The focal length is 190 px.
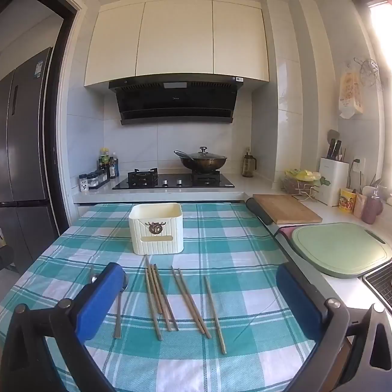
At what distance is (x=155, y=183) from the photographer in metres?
1.192

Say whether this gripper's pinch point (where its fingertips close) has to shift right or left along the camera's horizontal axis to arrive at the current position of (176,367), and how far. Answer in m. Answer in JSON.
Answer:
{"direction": "left", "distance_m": 0.038}

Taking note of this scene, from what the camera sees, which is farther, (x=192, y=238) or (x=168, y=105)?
(x=168, y=105)

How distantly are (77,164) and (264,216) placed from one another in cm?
114.1

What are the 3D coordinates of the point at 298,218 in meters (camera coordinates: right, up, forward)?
(0.391, -0.078, 0.628)

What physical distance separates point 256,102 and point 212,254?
4.220 ft

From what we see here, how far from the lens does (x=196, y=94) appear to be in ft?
3.983

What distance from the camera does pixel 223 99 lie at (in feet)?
4.067

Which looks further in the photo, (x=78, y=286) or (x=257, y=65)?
(x=257, y=65)

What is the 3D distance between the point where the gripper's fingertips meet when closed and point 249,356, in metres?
0.275

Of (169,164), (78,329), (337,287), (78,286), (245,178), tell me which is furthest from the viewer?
(169,164)

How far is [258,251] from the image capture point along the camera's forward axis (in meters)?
0.565

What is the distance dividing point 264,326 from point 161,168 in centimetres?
141.9

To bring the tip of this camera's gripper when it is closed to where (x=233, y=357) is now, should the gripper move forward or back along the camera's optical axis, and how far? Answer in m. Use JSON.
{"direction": "forward", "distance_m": 0.101}

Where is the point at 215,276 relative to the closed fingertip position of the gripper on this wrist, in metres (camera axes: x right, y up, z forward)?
(0.048, -0.170, 0.333)

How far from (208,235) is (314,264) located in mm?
398

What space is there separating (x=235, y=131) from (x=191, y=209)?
35.61 inches

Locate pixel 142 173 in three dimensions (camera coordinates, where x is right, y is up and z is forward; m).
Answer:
(-0.390, 0.165, 1.296)

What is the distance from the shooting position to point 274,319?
305mm

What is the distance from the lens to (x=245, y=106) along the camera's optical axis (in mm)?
1428

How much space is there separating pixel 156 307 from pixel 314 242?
0.472 metres

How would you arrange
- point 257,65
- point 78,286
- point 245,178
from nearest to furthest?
point 78,286
point 257,65
point 245,178

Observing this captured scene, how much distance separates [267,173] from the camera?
1215 mm

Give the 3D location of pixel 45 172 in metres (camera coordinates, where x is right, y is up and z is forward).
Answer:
(-0.919, 0.162, 0.851)

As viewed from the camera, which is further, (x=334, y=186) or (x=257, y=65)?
(x=257, y=65)

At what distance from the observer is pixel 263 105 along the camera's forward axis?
46.24 inches

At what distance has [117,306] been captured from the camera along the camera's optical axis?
0.341m
